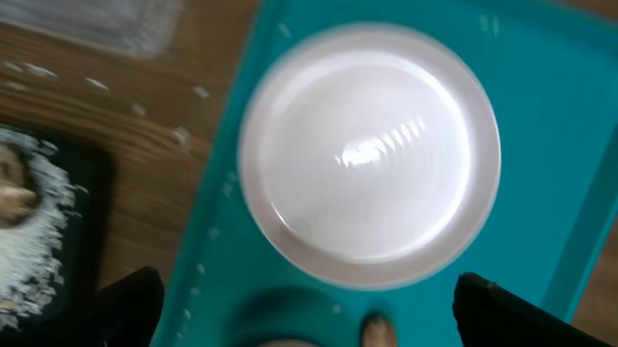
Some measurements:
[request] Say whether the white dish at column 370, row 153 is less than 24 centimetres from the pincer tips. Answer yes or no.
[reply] Yes.
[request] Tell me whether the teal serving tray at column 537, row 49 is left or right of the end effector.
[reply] Right, that's it.
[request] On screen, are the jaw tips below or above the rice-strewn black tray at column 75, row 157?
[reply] In the 2D image, the jaw tips are below the rice-strewn black tray at column 75, row 157.
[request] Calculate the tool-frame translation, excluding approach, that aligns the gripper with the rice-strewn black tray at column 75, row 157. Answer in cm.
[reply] Go 18.3 centimetres left and 2.3 centimetres down.
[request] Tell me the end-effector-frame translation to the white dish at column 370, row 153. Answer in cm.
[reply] The gripper should go 4.7 centimetres right, 2.1 centimetres down and 15.6 centimetres forward.
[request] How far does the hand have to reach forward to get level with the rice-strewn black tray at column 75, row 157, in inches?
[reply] Something like 6.0 inches.
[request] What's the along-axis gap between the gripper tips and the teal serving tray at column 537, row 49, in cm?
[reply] Around 19.2 centimetres forward.
